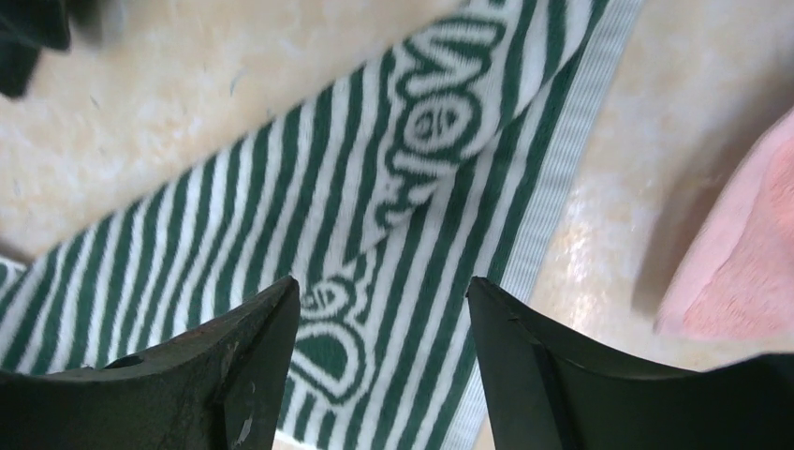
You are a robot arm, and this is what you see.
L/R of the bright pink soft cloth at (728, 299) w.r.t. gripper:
Right
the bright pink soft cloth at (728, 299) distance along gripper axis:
1 centimeter
